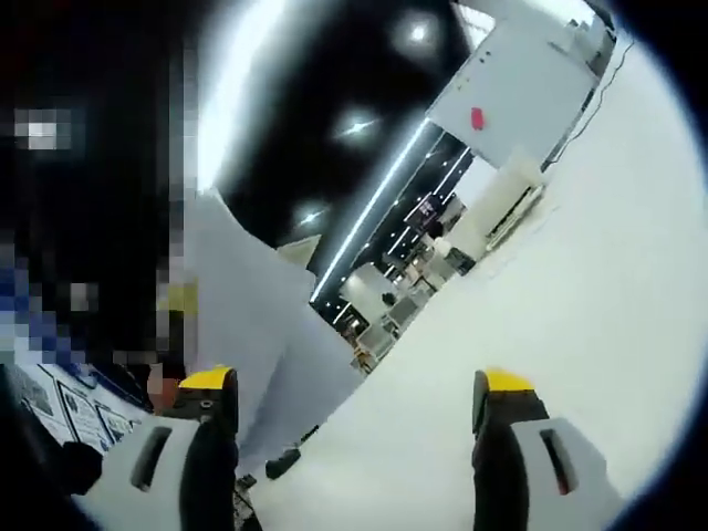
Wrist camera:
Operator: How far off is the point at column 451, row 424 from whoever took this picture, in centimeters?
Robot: 16 cm
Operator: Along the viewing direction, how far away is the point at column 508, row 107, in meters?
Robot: 0.70 m
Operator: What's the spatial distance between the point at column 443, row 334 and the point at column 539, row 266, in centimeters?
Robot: 25 cm
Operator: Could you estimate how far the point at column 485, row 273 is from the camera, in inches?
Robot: 21 in
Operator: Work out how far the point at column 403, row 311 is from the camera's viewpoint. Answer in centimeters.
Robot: 314 cm
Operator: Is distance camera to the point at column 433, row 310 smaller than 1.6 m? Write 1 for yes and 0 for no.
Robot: 1
